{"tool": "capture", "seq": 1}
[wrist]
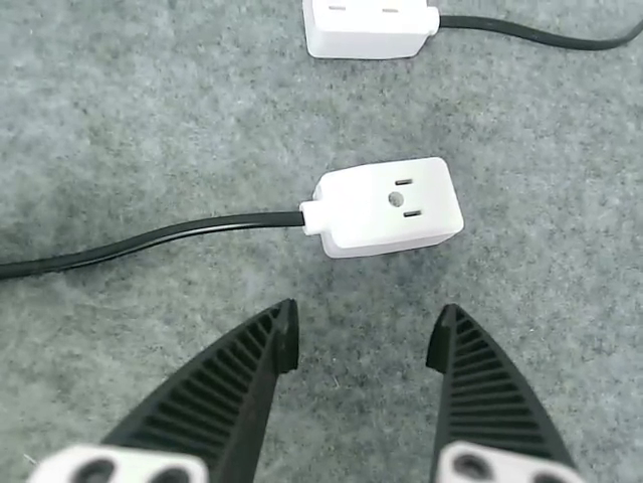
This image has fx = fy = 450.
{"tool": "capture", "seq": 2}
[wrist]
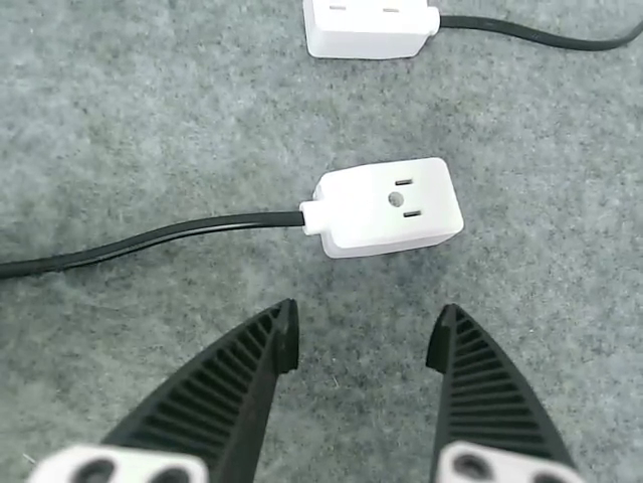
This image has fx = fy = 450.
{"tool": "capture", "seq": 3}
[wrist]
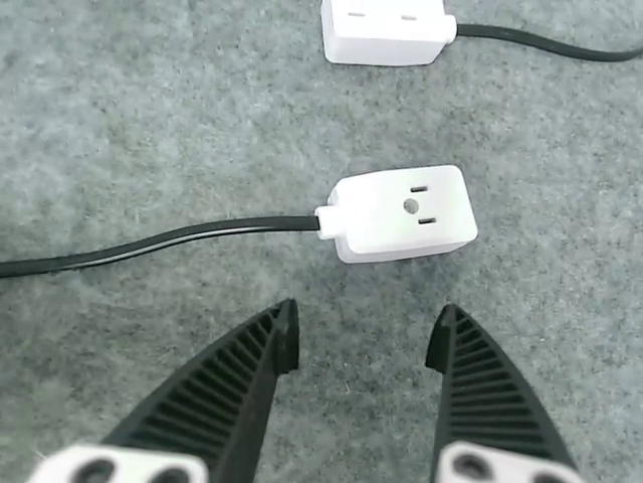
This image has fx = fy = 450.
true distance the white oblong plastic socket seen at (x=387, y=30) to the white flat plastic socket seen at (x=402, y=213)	7.9 cm.
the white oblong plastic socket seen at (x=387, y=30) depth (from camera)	18.3 cm.
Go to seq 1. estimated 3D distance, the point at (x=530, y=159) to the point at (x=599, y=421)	11.0 cm.
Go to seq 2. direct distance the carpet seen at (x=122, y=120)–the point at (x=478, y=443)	16.0 cm.
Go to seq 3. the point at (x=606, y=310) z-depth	18.9 cm.
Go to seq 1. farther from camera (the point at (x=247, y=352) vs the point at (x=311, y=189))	The point at (x=311, y=189).
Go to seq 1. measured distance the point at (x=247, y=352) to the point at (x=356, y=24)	13.7 cm.
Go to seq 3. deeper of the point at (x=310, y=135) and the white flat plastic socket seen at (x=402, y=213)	The point at (x=310, y=135).
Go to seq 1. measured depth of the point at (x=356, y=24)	18.1 cm.
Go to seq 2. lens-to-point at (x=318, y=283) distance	16.7 cm.
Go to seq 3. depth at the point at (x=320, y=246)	17.1 cm.
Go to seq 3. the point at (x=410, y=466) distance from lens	15.7 cm.
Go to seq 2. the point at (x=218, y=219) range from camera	15.9 cm.
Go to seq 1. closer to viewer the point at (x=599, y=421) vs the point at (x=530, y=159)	The point at (x=599, y=421).
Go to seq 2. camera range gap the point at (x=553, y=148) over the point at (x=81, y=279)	5.3 cm.
